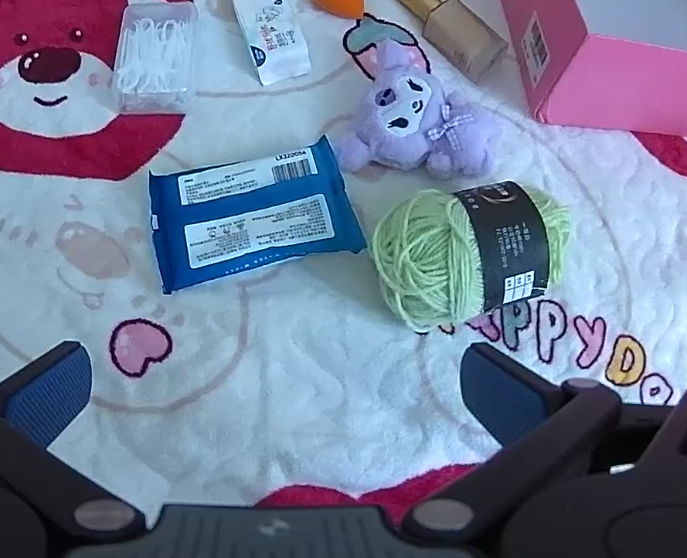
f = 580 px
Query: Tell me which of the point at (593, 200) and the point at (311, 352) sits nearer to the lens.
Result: the point at (311, 352)
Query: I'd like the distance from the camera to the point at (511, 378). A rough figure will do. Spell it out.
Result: twelve centimetres
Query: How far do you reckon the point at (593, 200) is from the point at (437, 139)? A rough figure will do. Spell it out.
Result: fourteen centimetres
